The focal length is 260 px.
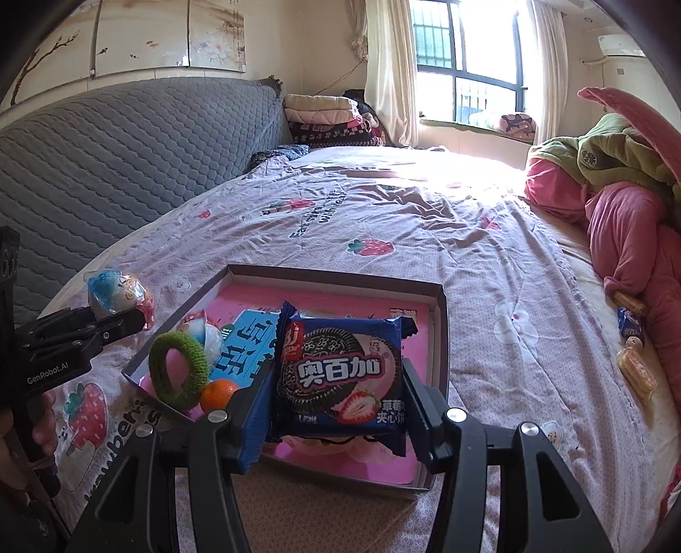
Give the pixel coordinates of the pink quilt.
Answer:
(630, 238)

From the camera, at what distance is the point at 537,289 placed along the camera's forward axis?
31.3cm

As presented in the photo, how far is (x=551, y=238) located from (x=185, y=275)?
2.453 feet

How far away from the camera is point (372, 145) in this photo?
163.9cm

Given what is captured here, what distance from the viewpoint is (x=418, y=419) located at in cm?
8.0

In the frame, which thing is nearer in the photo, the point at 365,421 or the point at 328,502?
the point at 365,421

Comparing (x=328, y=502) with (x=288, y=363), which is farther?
(x=328, y=502)

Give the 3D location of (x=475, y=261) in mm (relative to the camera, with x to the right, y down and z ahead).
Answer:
(221, -58, 379)

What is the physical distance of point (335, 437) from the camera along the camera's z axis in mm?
93

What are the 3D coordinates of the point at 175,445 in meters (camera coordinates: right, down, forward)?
(-0.053, 0.048, 0.063)

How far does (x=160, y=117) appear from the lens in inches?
24.75

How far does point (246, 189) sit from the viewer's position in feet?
2.42

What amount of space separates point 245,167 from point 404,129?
167.8 cm

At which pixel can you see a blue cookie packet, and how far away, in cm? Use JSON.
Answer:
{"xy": [341, 379], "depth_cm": 10.2}

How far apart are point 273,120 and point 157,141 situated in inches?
36.01

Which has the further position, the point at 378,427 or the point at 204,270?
the point at 204,270

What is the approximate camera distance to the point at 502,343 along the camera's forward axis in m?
0.24

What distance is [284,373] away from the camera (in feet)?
0.34

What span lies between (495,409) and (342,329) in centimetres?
17.8
